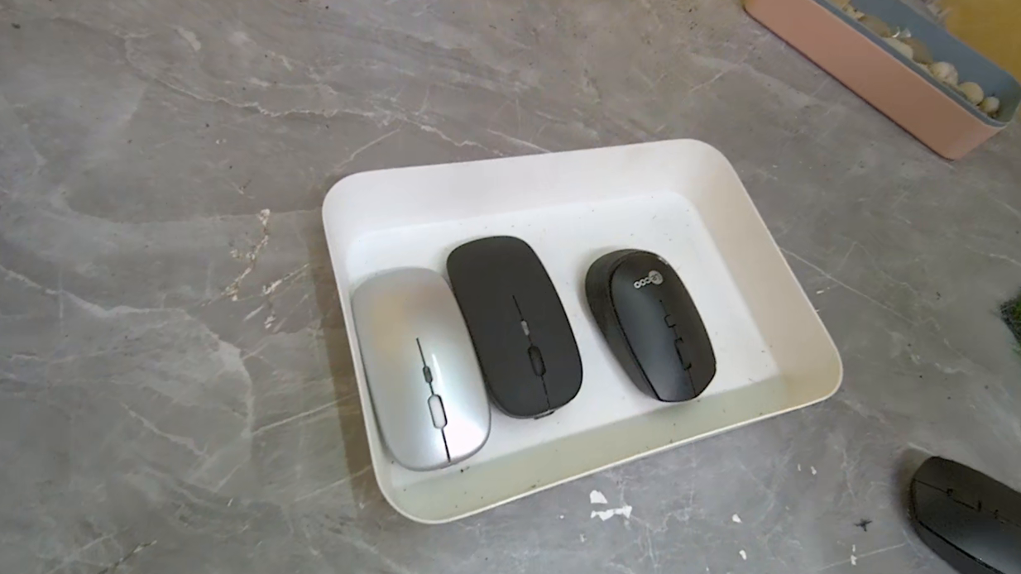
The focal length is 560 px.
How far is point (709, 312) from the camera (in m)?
0.372
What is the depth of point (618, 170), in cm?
37.6
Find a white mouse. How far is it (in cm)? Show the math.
Location: (415, 346)
Opposite edges: (399, 268), (444, 466)
Apparent span = sqrt((444 - 399)**2 + (466 - 268)**2) = 203 px
Actual span ~ 10.8 cm
Distance = focal length * actual span / apparent span = 560 * 10.8 / 203 = 29.8 cm
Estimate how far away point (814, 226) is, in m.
0.431
